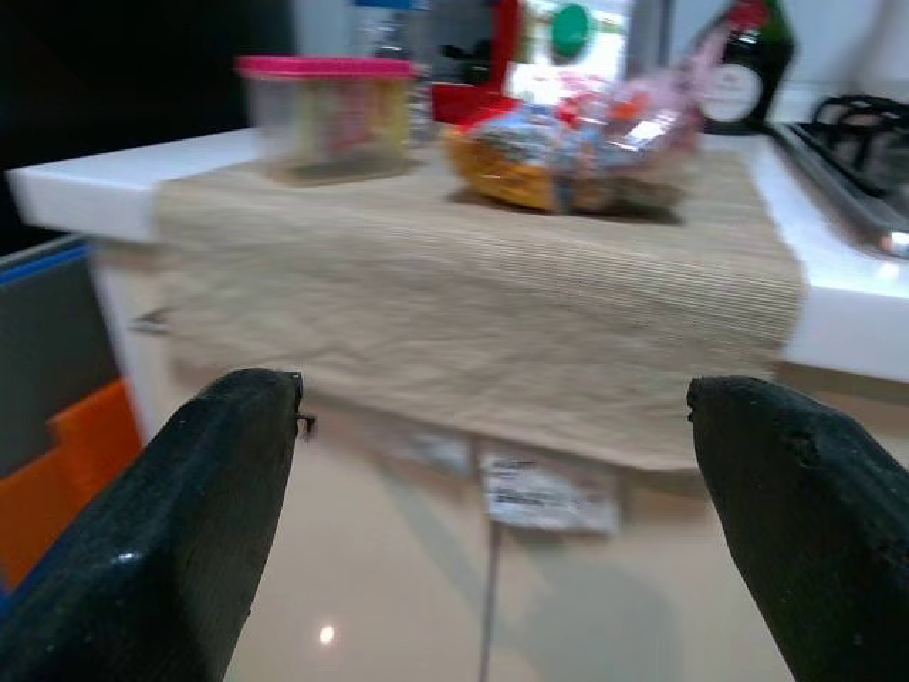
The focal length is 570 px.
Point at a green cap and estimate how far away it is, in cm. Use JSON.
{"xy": [578, 34], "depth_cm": 34.9}
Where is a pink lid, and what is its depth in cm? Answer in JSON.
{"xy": [289, 67], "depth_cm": 31.2}
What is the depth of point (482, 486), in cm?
35.5
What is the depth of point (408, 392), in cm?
30.4
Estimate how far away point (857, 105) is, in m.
0.476
